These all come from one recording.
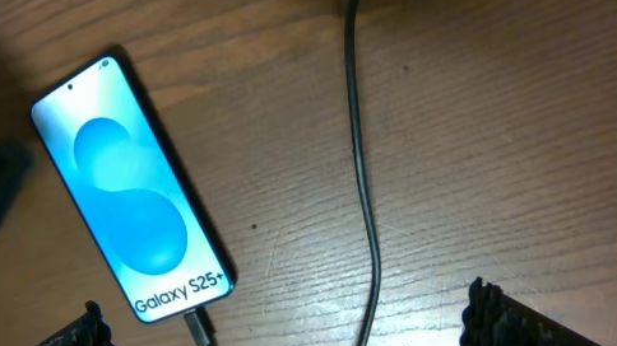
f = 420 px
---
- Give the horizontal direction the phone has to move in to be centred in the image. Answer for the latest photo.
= right
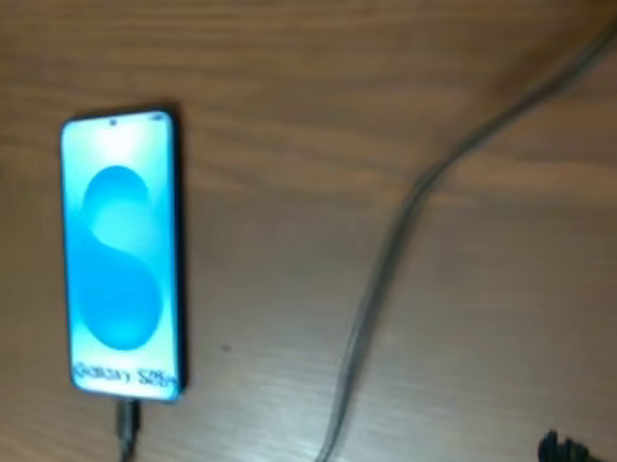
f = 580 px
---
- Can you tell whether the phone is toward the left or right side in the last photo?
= left
